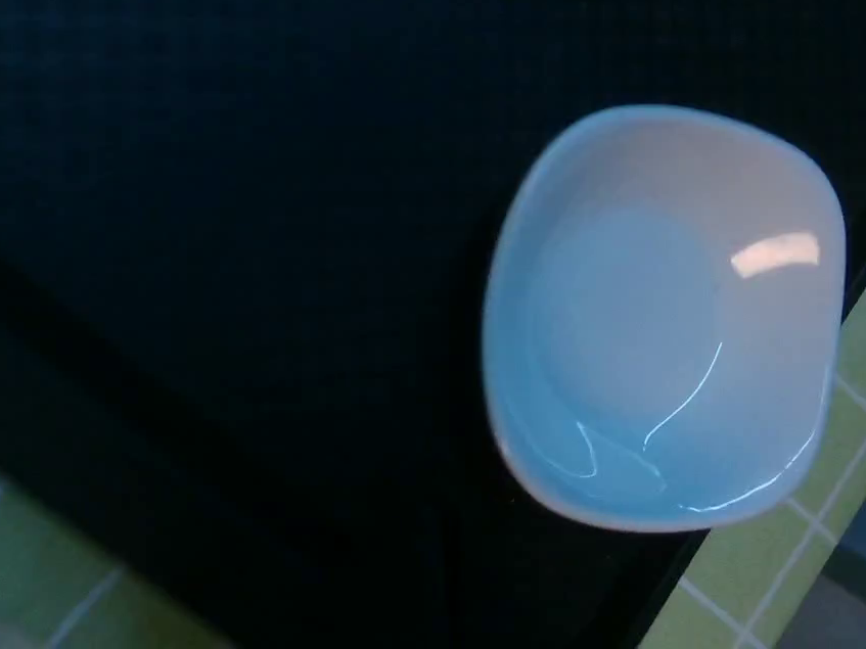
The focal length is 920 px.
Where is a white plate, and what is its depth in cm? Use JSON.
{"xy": [663, 322], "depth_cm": 31.3}
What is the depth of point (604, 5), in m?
0.31
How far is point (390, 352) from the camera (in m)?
0.28
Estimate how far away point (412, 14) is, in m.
0.29
